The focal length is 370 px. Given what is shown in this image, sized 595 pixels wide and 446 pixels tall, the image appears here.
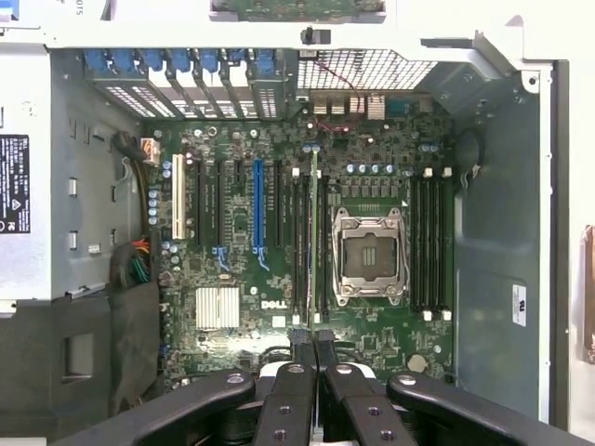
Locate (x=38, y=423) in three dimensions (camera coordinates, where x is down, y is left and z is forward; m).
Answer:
(0.130, 0.171, 0.240)

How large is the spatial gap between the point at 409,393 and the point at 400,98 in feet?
1.098

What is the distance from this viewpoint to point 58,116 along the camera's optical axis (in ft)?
0.806

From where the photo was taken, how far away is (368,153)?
1.280ft

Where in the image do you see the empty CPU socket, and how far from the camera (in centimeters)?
[371, 255], 38.8 centimeters

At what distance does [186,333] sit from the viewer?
386 mm

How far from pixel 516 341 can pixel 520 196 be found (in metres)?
0.114

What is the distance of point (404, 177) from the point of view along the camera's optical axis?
1.282 feet

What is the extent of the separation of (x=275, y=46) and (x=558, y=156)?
7.90 inches

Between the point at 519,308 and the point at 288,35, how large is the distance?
263mm

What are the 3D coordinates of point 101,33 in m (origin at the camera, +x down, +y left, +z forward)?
(-0.124, 0.125, 0.232)

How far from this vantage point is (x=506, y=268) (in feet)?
0.988

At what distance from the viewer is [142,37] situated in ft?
0.764

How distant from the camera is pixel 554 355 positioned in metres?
0.243

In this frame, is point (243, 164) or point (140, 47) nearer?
point (140, 47)

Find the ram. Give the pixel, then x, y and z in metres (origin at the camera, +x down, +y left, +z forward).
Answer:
(313, 242), at (0.015, -0.018, 0.380)

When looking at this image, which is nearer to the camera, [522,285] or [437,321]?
[522,285]

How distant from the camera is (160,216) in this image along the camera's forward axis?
0.383 m

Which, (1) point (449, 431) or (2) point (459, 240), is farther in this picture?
(2) point (459, 240)
